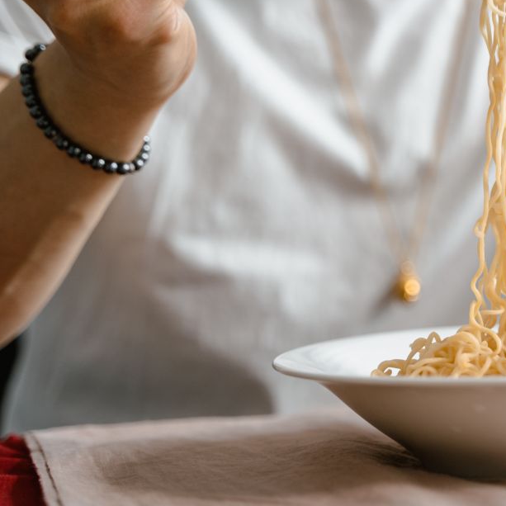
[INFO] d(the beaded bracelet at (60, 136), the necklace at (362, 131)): 0.26 meters
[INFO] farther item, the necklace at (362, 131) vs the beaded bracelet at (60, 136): the necklace
